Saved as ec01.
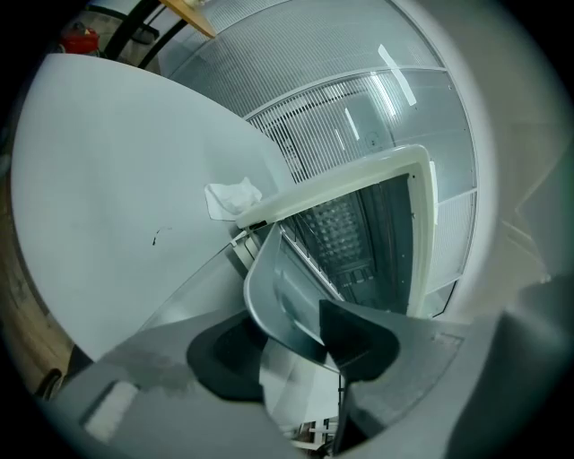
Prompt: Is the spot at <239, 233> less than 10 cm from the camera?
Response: no

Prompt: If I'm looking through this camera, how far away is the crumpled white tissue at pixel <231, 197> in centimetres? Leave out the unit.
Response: 18.9

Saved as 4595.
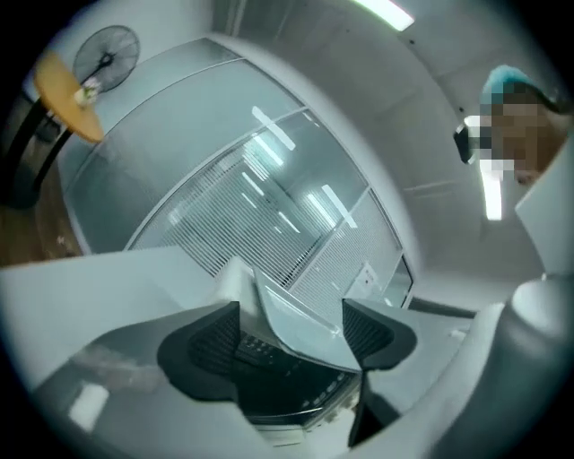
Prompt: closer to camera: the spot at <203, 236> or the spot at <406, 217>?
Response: spot at <203, 236>

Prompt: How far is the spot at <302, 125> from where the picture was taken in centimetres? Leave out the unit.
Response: 105.6

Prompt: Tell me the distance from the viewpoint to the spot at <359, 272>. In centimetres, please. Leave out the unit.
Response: 121.7

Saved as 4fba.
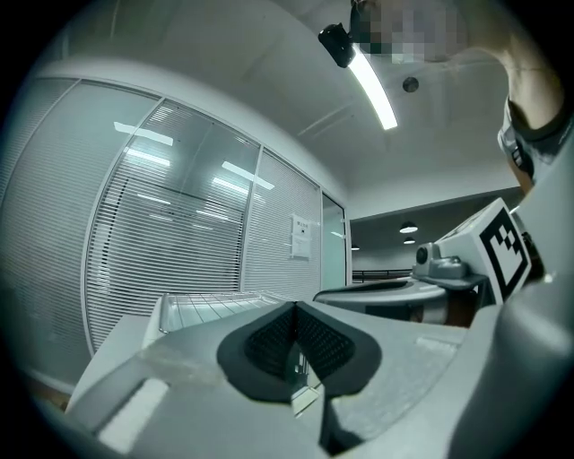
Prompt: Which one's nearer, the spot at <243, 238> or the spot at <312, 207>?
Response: spot at <243, 238>

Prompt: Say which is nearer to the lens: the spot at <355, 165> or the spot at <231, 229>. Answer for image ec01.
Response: spot at <355, 165>

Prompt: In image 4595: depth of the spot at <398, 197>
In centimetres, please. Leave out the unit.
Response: 154.8

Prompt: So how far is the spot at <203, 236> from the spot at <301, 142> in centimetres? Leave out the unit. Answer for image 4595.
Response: 107.4

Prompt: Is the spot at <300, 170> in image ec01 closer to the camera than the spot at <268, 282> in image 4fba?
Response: yes

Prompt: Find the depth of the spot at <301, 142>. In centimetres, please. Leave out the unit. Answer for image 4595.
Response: 104.8

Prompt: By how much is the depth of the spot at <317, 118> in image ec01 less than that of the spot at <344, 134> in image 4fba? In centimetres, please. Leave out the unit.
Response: 135.7

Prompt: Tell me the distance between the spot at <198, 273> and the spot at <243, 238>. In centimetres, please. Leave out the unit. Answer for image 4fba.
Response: 41.4

